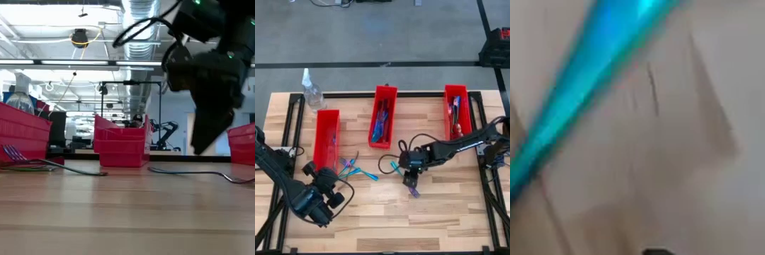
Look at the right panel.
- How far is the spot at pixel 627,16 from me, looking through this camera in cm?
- 13.4 cm
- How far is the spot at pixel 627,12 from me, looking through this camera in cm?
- 13.5 cm
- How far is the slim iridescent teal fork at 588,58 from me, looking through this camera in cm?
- 13.4 cm
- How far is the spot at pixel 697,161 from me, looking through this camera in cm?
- 13.2 cm
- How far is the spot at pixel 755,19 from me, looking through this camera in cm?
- 13.6 cm
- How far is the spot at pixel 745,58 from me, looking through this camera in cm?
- 13.5 cm
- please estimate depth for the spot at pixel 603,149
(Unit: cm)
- 13.2 cm
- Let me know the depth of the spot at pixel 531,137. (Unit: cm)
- 13.1 cm
